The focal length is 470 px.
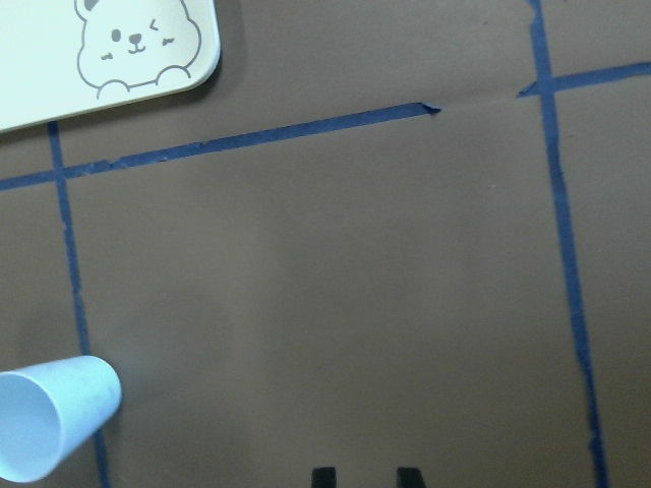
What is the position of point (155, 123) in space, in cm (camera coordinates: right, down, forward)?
(-14.0, -9.7, 38.5)

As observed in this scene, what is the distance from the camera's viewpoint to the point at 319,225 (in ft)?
1.188

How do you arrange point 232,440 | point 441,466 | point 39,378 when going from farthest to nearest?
point 232,440, point 441,466, point 39,378

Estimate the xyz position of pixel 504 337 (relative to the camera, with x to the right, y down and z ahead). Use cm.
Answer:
(12.8, 6.8, 34.0)

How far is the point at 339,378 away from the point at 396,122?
0.199m

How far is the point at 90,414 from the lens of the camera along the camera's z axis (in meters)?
0.348

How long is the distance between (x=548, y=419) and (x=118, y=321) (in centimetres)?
34.5

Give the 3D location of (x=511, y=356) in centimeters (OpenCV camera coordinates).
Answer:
(13.3, 8.2, 33.9)

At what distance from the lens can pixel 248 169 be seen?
37.1 centimetres

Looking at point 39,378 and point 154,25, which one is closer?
point 39,378

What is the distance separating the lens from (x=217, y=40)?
1.205ft

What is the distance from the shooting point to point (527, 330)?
0.337 meters

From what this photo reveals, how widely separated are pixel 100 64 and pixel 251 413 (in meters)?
0.313

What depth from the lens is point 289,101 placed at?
0.363 meters

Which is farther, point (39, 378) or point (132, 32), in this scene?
point (132, 32)

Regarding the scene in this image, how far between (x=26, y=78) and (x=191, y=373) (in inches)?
11.43

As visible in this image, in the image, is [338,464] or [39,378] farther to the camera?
[338,464]

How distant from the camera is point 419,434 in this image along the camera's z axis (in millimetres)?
353

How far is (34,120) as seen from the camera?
0.394 metres

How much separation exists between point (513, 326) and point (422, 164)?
0.442 feet

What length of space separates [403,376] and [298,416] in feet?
0.292

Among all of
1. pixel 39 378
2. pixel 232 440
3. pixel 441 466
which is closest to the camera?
pixel 39 378

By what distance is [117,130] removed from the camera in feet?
1.285
